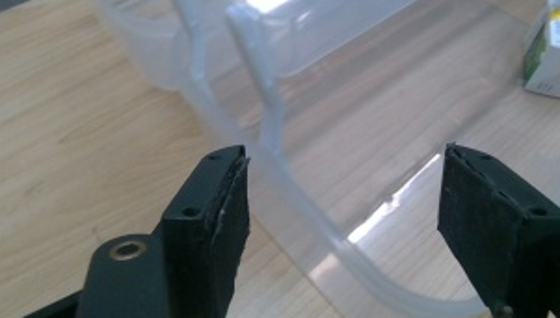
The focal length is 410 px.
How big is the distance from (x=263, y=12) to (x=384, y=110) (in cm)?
14.8

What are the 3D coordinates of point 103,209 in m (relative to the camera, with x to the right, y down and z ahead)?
(-0.115, 0.033, 0.270)

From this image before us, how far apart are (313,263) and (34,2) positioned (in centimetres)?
36.2

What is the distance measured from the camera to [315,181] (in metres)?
0.274

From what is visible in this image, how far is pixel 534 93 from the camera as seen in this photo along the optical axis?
0.310m

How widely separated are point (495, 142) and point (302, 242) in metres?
0.162

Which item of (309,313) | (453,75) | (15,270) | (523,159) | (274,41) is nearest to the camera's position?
(309,313)

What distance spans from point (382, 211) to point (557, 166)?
13.3 cm

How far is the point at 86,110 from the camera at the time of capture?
0.317 metres

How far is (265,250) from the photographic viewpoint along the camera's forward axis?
25.0cm

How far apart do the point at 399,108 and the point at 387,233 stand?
10.5cm

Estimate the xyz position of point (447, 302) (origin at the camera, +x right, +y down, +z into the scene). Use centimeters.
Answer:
(9.6, 8.2, 22.6)

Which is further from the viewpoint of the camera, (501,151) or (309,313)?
(501,151)

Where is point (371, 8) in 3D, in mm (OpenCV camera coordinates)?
(87, -143, 376)

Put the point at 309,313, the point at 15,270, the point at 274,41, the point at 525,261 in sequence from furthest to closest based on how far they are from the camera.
the point at 274,41, the point at 15,270, the point at 309,313, the point at 525,261

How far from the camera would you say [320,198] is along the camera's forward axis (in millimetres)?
267

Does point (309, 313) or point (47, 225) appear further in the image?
point (47, 225)

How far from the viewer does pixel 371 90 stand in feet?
1.048

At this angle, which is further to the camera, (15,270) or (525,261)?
(15,270)

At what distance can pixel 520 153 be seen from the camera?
28.0 centimetres

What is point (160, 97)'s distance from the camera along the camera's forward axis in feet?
1.055

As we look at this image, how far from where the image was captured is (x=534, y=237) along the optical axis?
0.068 metres
